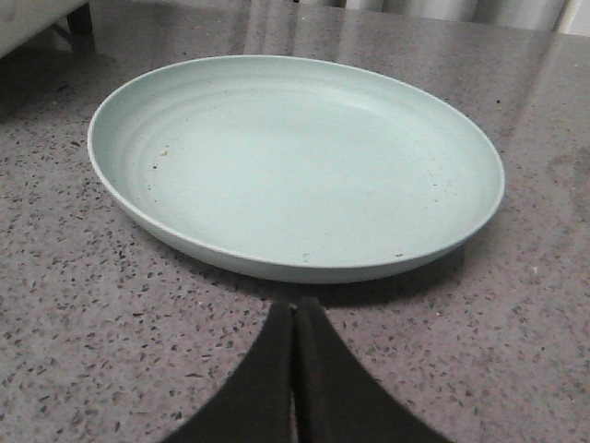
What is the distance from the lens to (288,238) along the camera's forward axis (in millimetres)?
206

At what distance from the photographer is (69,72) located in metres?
0.33

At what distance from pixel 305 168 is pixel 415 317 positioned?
0.11 m

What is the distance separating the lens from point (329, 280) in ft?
0.55

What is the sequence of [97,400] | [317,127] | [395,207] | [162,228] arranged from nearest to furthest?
[97,400] → [162,228] → [395,207] → [317,127]

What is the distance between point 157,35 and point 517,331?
379 millimetres

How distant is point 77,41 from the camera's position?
15.00 inches

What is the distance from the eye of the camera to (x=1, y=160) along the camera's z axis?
0.24 m

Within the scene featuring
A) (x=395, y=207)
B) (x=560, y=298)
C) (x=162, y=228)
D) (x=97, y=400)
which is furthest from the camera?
(x=395, y=207)

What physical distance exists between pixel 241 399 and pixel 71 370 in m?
0.10

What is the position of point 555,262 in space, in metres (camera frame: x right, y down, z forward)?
(0.122, 0.024, 0.217)

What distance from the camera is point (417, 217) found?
8.92 inches

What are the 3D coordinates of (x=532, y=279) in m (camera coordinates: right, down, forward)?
(0.105, 0.030, 0.205)

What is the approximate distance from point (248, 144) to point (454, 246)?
0.453ft

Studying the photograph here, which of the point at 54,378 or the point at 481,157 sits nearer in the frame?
the point at 54,378

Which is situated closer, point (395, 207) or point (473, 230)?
point (473, 230)

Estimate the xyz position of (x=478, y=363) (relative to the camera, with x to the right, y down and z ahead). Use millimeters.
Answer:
(66, 55, 167)

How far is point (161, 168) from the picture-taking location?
23.8cm

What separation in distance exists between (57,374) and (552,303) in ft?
0.63

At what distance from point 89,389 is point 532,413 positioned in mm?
145

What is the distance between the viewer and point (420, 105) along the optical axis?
28.7 centimetres

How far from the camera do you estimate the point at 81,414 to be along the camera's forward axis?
0.14 meters

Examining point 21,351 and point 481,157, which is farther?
point 481,157
